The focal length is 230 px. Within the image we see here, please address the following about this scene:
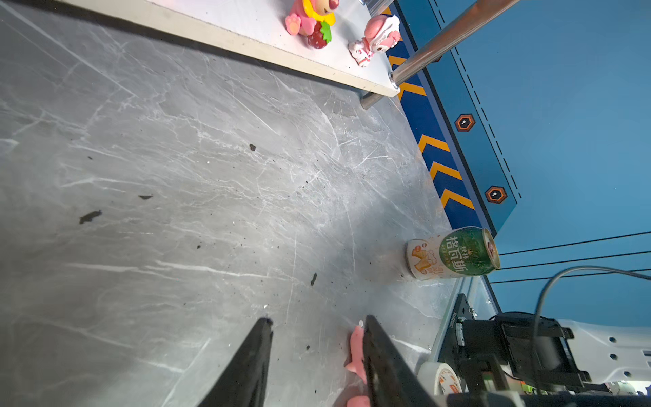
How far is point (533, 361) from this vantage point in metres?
0.313

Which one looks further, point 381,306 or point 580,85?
point 580,85

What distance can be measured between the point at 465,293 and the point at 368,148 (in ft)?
1.314

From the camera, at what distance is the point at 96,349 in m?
0.120

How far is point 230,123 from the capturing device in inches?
8.64

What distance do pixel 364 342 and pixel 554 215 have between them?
0.702m

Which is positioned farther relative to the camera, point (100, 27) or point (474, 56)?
point (474, 56)

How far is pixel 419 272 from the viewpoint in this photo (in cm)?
36.1

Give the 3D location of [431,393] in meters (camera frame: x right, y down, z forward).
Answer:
(0.141, 0.224, 0.281)

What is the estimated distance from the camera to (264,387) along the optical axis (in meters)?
0.087

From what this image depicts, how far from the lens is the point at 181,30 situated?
5.80 inches

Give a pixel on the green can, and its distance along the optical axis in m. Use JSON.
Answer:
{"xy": [455, 252], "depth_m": 0.322}

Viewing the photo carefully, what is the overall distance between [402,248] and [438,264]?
59mm

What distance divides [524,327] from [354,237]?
28.7cm

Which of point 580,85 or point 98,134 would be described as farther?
point 580,85

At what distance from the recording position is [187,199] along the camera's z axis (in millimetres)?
173

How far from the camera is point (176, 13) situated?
0.139 metres

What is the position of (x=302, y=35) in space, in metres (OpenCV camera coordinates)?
(-0.015, -0.155, 0.232)
